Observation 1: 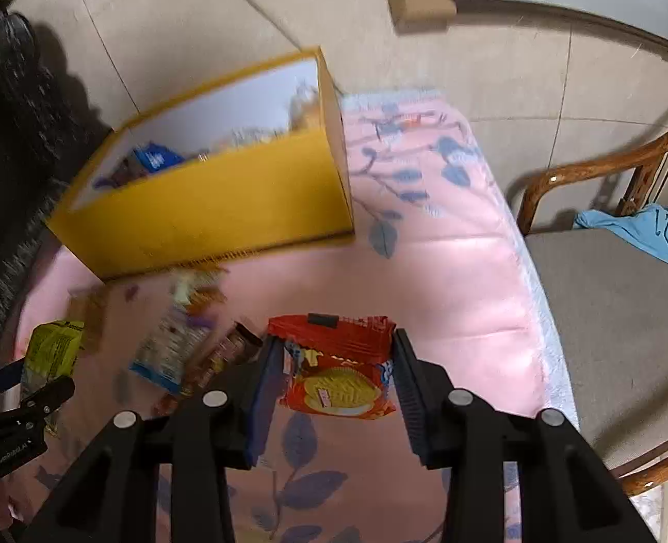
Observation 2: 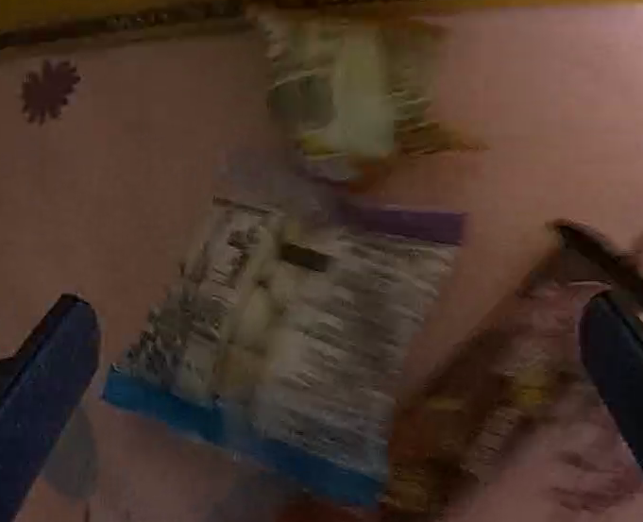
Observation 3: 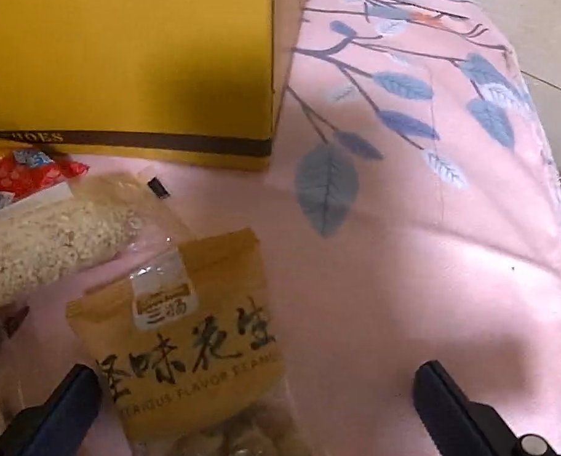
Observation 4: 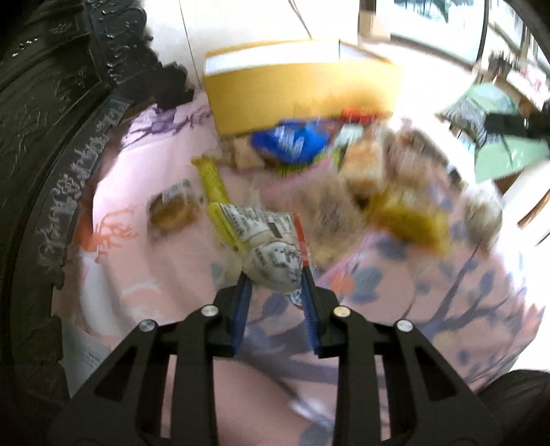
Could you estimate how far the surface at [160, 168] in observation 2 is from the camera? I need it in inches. 6.7 inches.
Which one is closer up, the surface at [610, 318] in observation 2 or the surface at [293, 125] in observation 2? The surface at [610, 318] in observation 2.
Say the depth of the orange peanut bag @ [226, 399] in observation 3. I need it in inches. 3.4 inches.
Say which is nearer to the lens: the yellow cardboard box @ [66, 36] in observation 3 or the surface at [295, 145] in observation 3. The yellow cardboard box @ [66, 36] in observation 3.
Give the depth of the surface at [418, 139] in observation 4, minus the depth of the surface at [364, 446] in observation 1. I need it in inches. 2.0 inches.
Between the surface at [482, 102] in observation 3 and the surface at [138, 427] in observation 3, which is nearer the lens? The surface at [138, 427] in observation 3.
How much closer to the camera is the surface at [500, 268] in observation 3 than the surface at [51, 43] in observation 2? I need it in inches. 2.0 inches.
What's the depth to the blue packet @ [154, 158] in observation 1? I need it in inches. 12.5 inches.
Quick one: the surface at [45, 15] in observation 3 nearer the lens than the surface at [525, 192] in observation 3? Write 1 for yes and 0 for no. 1
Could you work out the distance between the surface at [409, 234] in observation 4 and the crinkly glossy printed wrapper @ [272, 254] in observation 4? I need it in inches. 7.1 inches.
